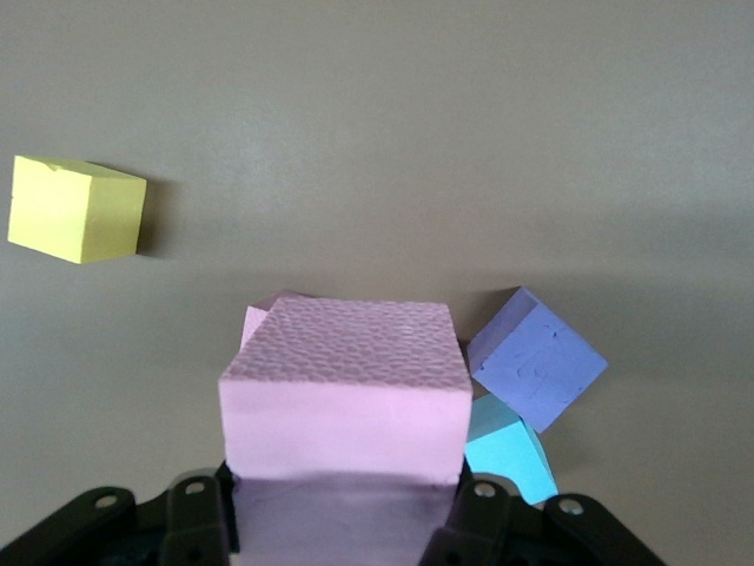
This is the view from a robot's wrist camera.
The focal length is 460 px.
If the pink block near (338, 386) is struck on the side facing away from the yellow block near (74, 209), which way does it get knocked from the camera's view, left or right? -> left
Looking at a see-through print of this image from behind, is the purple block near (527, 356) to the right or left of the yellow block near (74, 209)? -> left
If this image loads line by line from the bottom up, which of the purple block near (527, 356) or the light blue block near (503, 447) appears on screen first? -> the light blue block
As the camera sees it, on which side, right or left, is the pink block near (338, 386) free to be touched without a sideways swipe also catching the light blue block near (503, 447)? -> left
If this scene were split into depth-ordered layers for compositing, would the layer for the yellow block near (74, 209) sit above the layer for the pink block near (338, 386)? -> no
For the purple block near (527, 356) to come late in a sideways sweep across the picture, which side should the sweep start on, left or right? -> left
